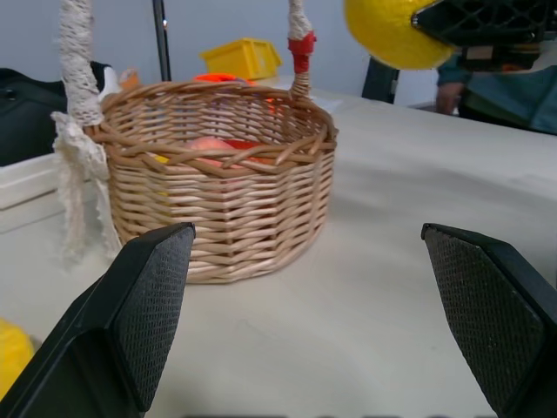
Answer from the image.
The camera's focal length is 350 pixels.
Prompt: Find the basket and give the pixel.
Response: (227,200)

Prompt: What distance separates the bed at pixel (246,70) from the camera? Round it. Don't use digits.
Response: Not in view.

